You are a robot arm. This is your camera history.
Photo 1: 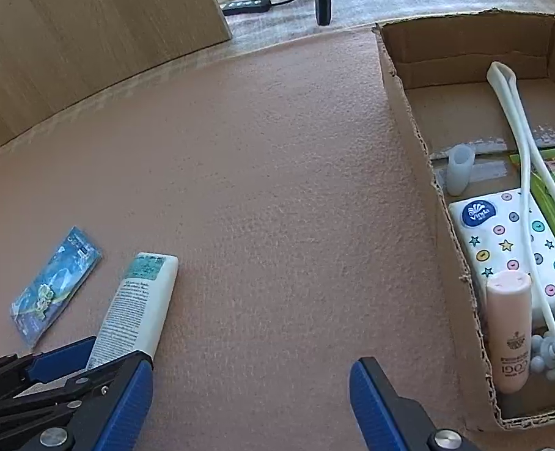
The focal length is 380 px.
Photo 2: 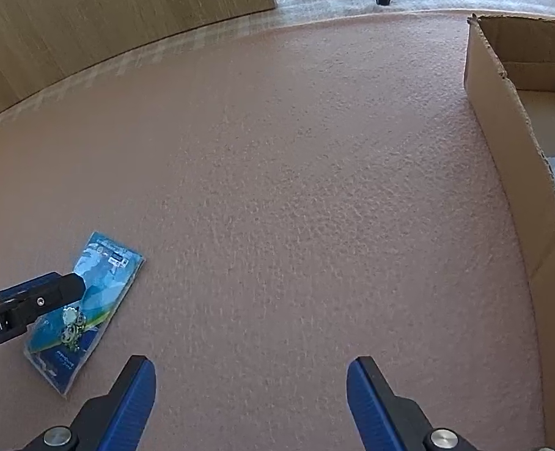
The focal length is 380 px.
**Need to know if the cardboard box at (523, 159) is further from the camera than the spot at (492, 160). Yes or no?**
no

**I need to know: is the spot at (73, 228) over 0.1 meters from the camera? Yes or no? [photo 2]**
yes

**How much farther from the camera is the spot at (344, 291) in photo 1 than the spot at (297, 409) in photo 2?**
0.04 meters

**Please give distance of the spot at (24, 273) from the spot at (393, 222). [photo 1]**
0.34 meters

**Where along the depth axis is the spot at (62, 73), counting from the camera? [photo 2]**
0.41 meters

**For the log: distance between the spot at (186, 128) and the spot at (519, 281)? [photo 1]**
0.30 meters

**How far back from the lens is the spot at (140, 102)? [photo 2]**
0.33 meters

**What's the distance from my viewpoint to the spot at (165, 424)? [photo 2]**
0.18 meters

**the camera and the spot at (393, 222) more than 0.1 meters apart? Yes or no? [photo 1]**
yes

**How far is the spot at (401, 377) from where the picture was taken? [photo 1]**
0.18 meters

